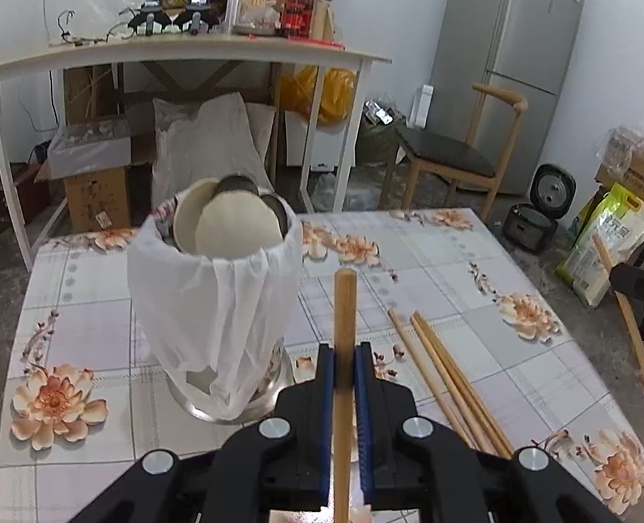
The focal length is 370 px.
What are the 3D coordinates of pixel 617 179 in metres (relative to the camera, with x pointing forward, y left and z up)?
(1.271, -1.341, 0.382)

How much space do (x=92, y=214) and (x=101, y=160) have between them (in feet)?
0.678

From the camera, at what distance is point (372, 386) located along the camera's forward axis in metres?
0.092

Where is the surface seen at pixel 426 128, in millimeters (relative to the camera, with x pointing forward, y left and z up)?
(2252, -671, 871)

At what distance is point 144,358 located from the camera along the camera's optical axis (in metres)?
0.328

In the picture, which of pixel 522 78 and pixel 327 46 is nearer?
pixel 327 46

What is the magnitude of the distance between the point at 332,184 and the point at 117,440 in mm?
1613

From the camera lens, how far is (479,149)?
6.270 feet

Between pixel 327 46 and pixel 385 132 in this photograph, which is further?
pixel 385 132

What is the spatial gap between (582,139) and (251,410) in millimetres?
2312

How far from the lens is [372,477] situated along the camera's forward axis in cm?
6.6

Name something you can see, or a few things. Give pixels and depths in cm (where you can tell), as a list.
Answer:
- wooden chair [453,157]: 125.2 cm
- wooden chopstick [345,302]
- white desk [180,49]: 76.5 cm
- metal holder [214,320]: 21.2 cm
- fridge [507,54]: 157.5 cm

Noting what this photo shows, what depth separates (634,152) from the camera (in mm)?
1180

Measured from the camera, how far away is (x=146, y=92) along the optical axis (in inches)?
64.74

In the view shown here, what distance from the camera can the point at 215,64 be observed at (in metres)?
1.681

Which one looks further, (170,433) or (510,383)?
(510,383)

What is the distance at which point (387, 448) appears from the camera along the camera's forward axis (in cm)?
7.3

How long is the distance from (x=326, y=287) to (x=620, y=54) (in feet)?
7.262
